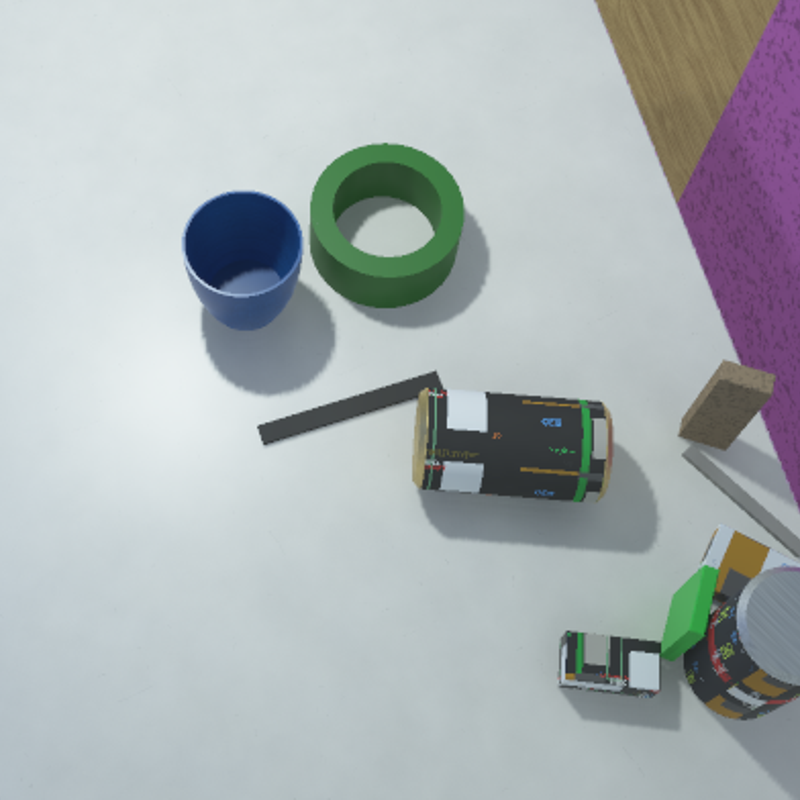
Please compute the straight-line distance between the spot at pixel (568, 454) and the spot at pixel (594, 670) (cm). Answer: 13.2
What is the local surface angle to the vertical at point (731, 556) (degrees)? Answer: 90
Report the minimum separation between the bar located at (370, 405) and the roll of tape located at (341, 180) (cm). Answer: 5.5
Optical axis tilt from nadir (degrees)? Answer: 22
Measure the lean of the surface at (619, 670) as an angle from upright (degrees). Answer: 90
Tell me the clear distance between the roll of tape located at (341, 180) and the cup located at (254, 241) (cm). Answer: 1.7
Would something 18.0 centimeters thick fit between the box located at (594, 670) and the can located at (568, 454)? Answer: No
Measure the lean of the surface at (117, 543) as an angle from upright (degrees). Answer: 90
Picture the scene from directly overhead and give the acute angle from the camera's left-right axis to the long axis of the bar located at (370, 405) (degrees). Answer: 20
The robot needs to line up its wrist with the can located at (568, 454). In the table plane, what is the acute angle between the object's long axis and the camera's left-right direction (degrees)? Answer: 3
